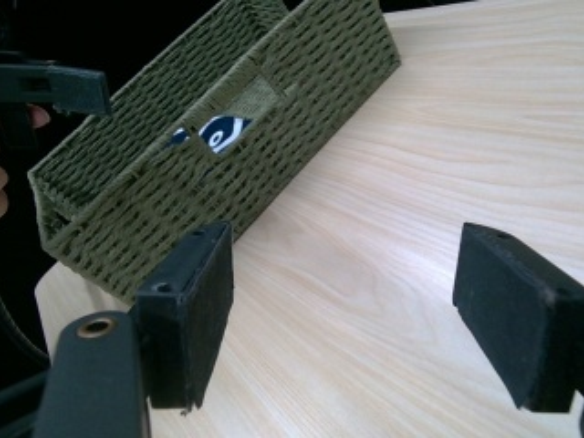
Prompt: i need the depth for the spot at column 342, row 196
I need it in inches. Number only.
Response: 13.8

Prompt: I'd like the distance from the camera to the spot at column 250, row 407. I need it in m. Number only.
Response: 0.265

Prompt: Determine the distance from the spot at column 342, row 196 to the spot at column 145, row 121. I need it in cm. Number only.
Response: 34.0

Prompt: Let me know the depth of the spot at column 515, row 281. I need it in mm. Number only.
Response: 74

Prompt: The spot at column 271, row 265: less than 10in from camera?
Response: No

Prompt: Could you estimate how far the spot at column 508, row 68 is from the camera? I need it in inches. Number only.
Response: 13.5

